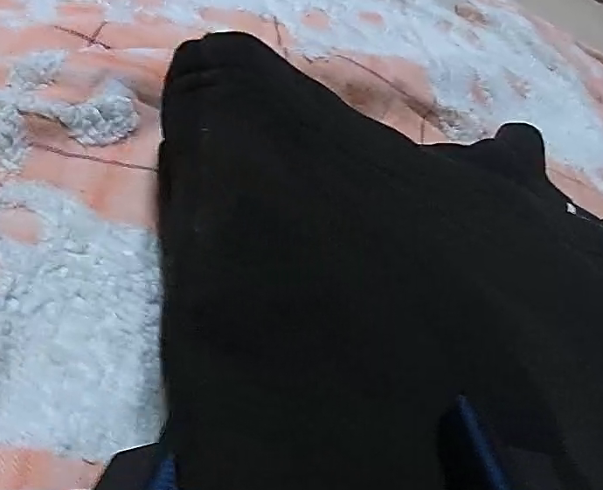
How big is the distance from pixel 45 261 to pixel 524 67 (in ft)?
1.143

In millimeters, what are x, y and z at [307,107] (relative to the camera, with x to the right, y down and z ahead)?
(1, -39, 150)

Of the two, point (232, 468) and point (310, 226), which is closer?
point (232, 468)

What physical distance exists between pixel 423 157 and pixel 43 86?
0.124 m

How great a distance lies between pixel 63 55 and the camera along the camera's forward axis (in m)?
0.156

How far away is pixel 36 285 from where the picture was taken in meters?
0.125

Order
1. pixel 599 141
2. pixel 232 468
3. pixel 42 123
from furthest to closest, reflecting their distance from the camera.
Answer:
pixel 599 141, pixel 42 123, pixel 232 468

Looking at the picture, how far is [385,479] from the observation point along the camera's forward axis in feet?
0.345

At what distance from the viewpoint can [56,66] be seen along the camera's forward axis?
15.3 cm

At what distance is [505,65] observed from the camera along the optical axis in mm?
334

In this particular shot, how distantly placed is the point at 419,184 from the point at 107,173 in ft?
0.314

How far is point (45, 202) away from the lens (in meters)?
0.139

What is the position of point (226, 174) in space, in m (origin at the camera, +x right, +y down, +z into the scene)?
(-0.019, -0.018, 0.137)

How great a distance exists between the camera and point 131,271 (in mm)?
139

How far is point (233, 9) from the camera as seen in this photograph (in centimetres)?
24.1

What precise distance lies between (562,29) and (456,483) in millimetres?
602

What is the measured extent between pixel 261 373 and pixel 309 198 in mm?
48

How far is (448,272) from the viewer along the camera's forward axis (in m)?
0.153

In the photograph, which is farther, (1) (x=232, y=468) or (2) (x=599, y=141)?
(2) (x=599, y=141)

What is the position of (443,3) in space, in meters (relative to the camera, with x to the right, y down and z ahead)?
(0.103, -0.181, 0.363)

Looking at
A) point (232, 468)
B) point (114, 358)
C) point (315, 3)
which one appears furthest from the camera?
point (315, 3)

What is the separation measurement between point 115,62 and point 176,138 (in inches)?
1.79

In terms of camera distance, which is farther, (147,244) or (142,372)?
(147,244)
